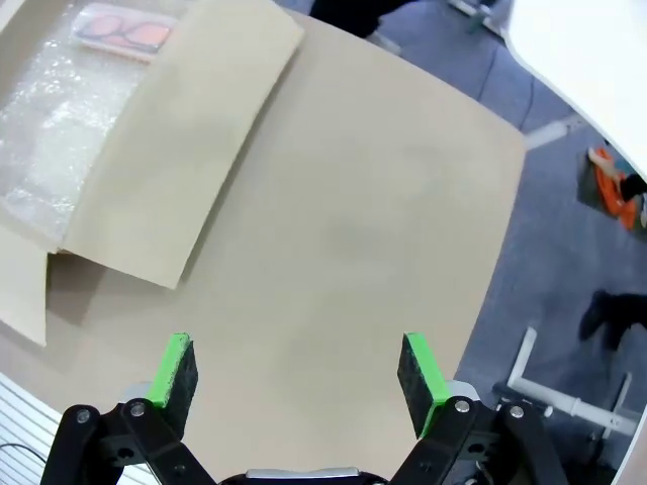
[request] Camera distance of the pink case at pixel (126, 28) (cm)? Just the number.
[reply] 34.6
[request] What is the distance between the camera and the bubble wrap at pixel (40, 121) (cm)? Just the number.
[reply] 34.1
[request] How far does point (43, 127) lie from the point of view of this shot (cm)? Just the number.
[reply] 34.2
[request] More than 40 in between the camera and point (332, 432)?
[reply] no
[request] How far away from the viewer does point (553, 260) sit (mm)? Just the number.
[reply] 1474
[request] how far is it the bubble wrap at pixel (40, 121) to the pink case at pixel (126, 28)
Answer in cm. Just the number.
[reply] 16.0
